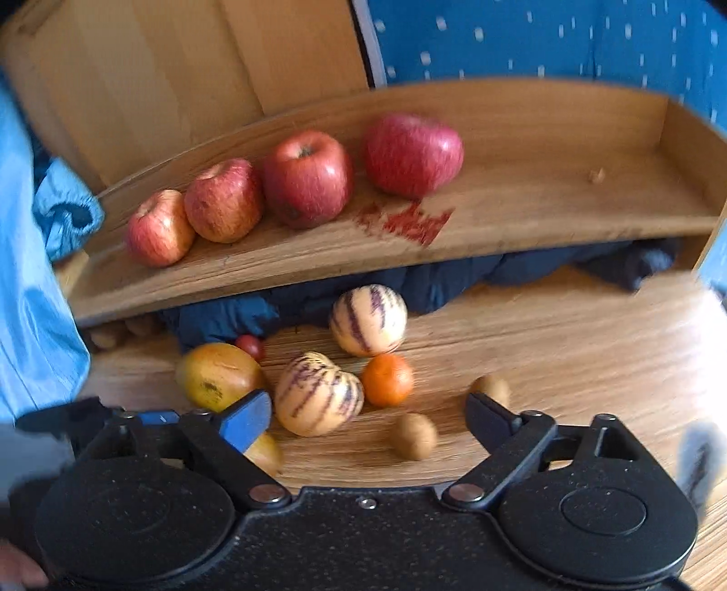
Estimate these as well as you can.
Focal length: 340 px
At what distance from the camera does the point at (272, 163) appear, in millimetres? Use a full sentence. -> The camera is separated from the point at (272, 163) by 205 millimetres.
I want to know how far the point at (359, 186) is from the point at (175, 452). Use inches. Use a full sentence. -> From the point at (359, 186) to the point at (175, 452) it is 8.9 inches.
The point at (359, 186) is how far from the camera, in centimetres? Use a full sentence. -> Measured from the camera, the point at (359, 186) is 25.1 centimetres away.
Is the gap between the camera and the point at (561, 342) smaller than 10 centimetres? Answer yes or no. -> No.
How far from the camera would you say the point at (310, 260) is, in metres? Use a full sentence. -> The depth of the point at (310, 260) is 0.219 metres.
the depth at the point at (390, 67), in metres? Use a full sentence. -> The point at (390, 67) has a depth from the camera of 0.206 metres.
